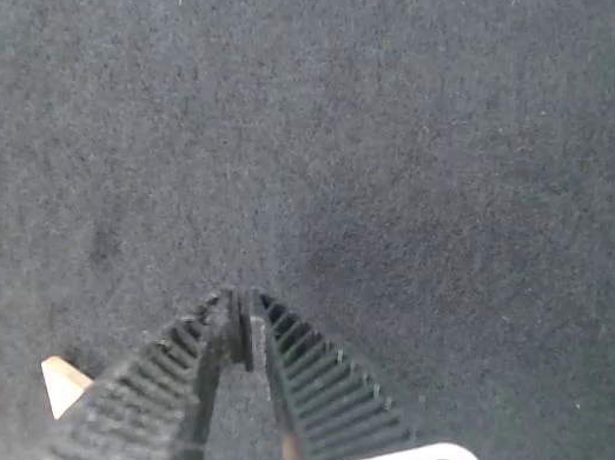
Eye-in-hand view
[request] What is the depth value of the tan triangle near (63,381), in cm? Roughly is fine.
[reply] 14cm
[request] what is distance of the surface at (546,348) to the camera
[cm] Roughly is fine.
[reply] 15cm
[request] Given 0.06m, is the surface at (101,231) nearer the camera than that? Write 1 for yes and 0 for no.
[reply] 0
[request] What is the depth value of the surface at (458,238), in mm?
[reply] 147mm
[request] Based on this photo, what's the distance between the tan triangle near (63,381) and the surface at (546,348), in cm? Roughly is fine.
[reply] 13cm
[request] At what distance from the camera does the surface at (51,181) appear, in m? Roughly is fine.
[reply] 0.14m
